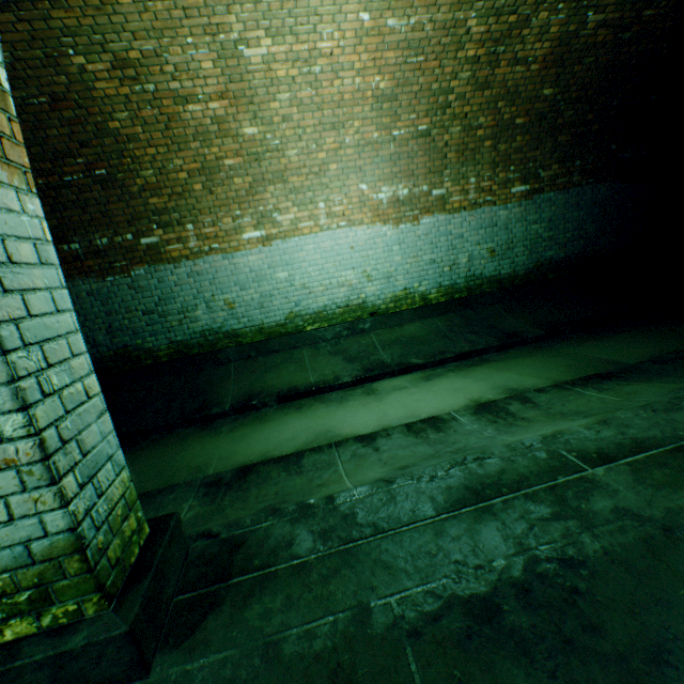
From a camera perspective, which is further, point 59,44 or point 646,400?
point 59,44

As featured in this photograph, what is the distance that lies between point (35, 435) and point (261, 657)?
1110mm

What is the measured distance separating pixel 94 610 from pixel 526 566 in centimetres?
169

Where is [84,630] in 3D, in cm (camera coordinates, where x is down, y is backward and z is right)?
(103, -122, -92)

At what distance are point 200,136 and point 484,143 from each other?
473 cm

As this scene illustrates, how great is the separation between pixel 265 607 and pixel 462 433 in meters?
2.12

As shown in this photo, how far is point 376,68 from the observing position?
4.88m

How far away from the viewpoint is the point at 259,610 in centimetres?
143

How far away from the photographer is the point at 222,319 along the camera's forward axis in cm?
596

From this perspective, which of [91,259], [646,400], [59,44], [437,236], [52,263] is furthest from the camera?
[437,236]

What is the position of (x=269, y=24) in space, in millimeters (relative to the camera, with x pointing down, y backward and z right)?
(-3810, -4098, -864)

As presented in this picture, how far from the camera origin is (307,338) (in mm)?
6191

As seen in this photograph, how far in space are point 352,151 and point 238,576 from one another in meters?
5.86

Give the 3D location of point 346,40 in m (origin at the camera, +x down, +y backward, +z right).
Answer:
(-3.95, -4.48, 0.06)

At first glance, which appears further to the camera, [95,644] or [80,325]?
[80,325]

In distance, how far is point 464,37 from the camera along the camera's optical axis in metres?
4.82

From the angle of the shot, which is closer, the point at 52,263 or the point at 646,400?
the point at 52,263

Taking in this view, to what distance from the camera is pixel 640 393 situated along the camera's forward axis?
3.03 meters

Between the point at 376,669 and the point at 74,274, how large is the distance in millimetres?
6441

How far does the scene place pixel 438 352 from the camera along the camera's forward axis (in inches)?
216

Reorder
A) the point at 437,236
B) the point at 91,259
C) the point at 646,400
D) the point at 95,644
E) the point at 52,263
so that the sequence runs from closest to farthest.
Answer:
1. the point at 95,644
2. the point at 52,263
3. the point at 646,400
4. the point at 91,259
5. the point at 437,236

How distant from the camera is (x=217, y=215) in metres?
5.57

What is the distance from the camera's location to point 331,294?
6.22 meters
